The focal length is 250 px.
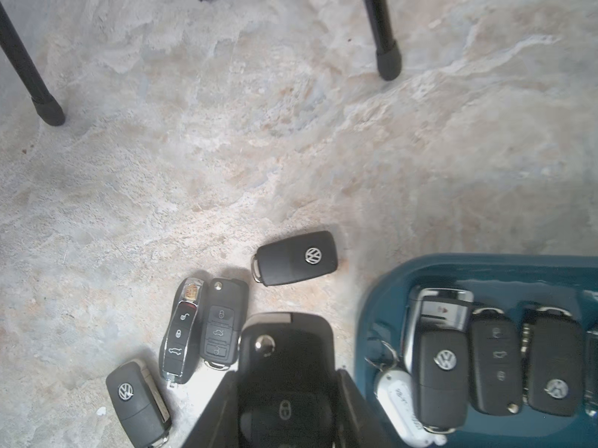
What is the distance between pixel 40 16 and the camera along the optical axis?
25.9 cm

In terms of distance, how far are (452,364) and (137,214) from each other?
28.0cm

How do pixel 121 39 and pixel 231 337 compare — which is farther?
pixel 121 39

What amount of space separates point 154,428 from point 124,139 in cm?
24.2

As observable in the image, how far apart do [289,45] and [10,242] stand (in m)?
0.327

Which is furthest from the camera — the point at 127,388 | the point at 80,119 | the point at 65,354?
the point at 80,119

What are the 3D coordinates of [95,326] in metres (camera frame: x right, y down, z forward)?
(-0.189, 0.089, 0.220)

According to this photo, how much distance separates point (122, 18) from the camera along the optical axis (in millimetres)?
252

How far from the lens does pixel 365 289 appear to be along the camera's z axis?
8.37 inches

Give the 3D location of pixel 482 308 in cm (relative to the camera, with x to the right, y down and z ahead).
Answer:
(13.8, 5.9, 19.4)

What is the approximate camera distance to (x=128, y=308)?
221 mm

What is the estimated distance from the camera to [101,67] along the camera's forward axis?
24.9 centimetres

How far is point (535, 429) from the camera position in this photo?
0.633 ft

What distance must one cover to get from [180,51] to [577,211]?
0.369 m

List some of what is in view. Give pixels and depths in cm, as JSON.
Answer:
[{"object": "mottled stone-look counter", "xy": [286, 155], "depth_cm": 22.9}]

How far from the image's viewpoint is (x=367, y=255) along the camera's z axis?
21.6cm

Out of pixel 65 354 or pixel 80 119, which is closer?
pixel 65 354

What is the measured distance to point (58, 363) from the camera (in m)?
0.217
